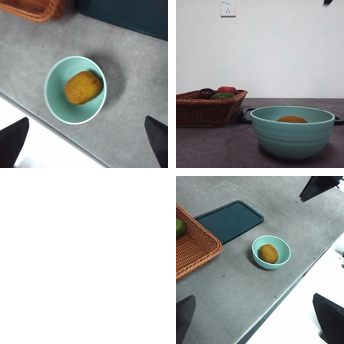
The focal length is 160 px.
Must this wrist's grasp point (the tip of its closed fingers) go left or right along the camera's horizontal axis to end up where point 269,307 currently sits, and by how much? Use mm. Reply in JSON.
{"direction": "right", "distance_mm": 28}

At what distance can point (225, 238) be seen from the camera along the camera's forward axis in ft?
1.800

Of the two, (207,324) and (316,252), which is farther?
(316,252)

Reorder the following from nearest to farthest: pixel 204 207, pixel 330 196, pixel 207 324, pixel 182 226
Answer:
pixel 207 324
pixel 182 226
pixel 204 207
pixel 330 196

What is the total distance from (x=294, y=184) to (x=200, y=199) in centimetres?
53.0

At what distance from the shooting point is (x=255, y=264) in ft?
1.659

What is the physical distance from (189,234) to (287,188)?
607mm

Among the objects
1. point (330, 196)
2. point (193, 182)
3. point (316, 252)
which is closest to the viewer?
point (316, 252)

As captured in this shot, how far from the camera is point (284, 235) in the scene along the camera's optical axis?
621mm

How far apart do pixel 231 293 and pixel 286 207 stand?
498 mm

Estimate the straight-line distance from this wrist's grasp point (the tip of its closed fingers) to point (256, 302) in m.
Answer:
0.312

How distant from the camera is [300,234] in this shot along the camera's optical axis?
64.1 cm

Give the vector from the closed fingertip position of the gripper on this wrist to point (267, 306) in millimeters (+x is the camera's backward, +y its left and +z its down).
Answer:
(-301, -24, 94)

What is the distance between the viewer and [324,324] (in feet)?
0.347

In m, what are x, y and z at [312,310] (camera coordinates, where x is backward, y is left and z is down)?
(-0.444, -0.144, 0.138)

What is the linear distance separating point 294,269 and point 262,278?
0.387ft

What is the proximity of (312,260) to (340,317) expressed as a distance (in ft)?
1.627

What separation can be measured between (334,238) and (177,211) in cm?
59.8

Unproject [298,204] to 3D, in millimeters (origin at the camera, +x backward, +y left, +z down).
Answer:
(-780, -185, -268)

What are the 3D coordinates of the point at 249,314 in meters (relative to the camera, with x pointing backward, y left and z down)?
(-0.399, 0.028, 0.138)

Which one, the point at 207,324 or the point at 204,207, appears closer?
the point at 207,324

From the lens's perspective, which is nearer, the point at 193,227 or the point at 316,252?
the point at 193,227

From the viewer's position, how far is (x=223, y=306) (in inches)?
15.78

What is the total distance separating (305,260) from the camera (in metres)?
0.557

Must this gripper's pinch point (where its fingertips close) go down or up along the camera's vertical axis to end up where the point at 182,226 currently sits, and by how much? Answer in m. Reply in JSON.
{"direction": "up", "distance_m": 0.130}

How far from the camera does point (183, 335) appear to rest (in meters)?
0.104

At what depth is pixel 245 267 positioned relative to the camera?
489mm
